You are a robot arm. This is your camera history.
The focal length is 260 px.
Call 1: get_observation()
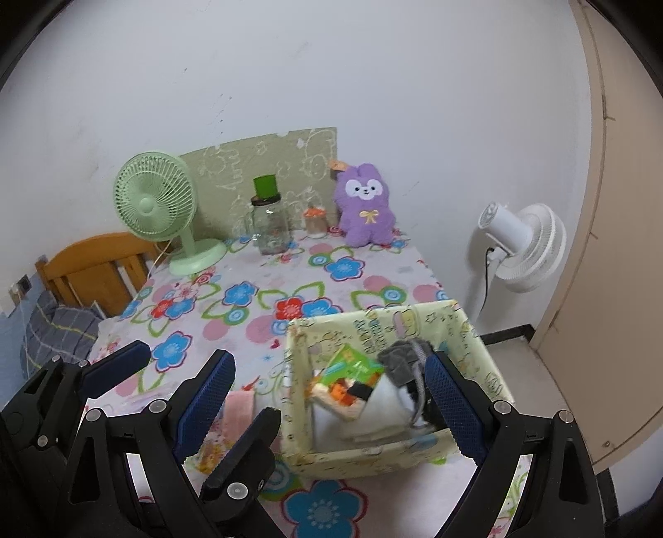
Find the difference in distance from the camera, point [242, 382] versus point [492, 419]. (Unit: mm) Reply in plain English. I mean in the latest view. Around 254 mm deeper.
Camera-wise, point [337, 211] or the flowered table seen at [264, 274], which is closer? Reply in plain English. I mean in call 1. The flowered table seen at [264, 274] is in front.
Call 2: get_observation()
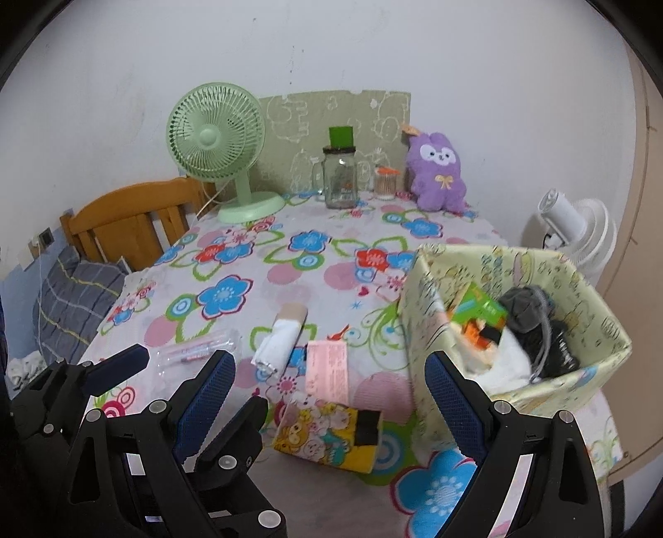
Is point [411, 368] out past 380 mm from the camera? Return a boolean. False
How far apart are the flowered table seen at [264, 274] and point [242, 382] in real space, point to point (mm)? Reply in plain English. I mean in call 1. Just about 267 mm.
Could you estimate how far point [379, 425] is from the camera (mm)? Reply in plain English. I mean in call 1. Approximately 224 mm.
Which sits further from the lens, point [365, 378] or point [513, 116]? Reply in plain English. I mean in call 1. Farther: point [513, 116]
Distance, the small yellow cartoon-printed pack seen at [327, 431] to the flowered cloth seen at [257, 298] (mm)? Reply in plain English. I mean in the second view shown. About 207 mm apart.
